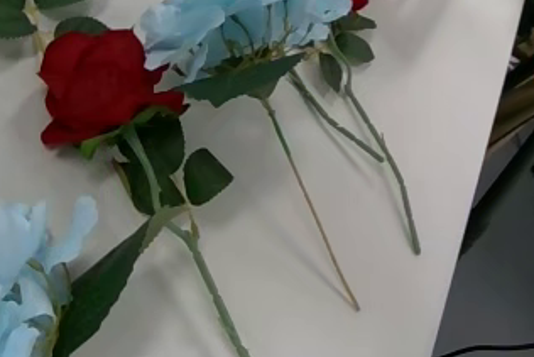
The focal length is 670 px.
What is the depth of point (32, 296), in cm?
28.9
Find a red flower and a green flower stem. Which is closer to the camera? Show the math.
Red flower: pixel (85, 87), depth ≈ 40.0 cm
Green flower stem: pixel (308, 97), depth ≈ 60.5 cm
Compare the depths: 40.0 < 60.5
Closer: red flower
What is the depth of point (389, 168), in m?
0.632
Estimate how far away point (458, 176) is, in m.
0.703
